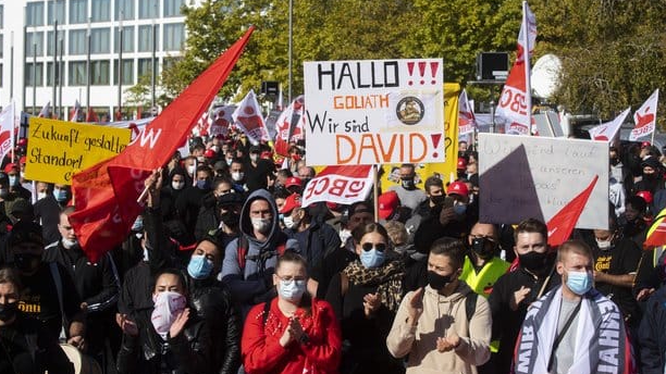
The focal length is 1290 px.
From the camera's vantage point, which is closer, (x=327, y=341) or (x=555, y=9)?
(x=327, y=341)

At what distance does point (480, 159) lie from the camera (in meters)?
9.33

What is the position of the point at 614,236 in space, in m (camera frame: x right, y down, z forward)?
(2.05, 0.36, 9.39)

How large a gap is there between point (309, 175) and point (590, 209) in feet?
22.9

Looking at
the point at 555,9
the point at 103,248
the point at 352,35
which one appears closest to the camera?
the point at 103,248

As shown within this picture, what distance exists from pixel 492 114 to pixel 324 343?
14516 millimetres

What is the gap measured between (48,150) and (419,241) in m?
3.78

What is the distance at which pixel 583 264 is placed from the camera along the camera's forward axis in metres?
6.38

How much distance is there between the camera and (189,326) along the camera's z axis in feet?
22.9

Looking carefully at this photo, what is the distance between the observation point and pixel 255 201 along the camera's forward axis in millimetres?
8689

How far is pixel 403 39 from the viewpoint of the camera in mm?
44267

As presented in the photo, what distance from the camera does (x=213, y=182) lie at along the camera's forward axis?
14183 mm

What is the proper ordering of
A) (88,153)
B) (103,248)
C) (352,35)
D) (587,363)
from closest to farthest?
(587,363)
(103,248)
(88,153)
(352,35)

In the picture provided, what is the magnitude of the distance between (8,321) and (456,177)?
29.8ft

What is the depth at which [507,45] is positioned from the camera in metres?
42.0

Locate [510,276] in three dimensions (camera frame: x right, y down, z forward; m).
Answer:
(1.04, 0.52, 7.53)

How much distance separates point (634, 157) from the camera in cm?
1922

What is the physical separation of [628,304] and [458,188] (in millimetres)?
2887

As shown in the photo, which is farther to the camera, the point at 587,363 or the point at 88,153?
the point at 88,153

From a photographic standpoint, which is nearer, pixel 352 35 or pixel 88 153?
pixel 88 153

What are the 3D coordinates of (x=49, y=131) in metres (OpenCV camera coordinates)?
(-2.60, -0.51, 11.83)

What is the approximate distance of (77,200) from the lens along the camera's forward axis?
8.82 meters

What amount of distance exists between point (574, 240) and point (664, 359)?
0.82m
